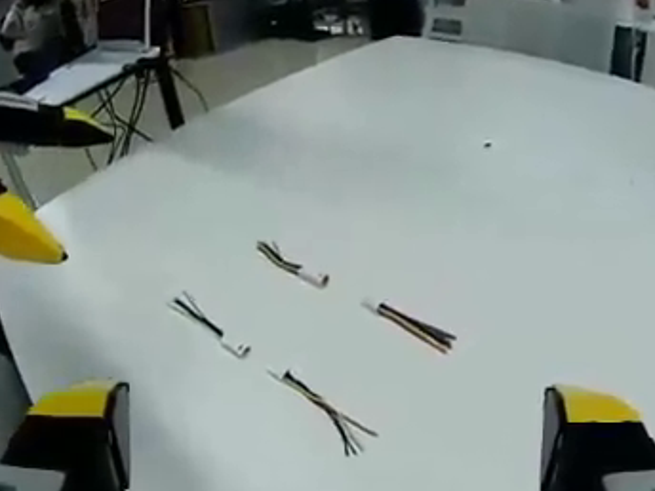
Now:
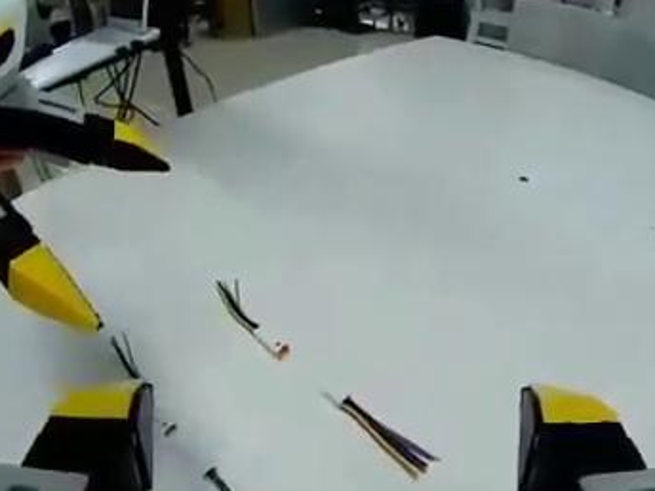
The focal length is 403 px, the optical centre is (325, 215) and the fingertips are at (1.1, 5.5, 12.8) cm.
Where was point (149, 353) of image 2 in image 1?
[211, 303]
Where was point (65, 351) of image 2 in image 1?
[130, 316]
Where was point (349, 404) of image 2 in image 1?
[383, 308]
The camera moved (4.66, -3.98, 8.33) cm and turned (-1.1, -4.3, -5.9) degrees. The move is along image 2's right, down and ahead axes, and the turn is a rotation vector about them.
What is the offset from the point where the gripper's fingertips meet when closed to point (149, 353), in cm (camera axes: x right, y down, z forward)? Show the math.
Match in image 1: (211, 303)
Lens distortion: too large to triangulate
Estimated depth ~ 25.9 cm
Right of the camera ~ -12.7 cm
Down from the camera ~ 10.0 cm
Offset = (right, down, depth) - fingertips = (-12.7, 10.0, 25.9) - (1.1, 5.5, 12.8) = (-13.8, 4.5, 13.1) cm
Between the fingers? no
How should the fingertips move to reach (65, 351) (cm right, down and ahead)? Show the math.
Match in image 1: (130, 316)
Lens distortion: too large to triangulate
Estimated depth ~ 25.7 cm
Right of the camera ~ -20.6 cm
Down from the camera ~ 10.8 cm
Offset = (right, down, depth) - fingertips = (-20.6, 10.8, 25.7) - (1.1, 5.5, 12.8) = (-21.7, 5.3, 12.9) cm
Between the fingers? no
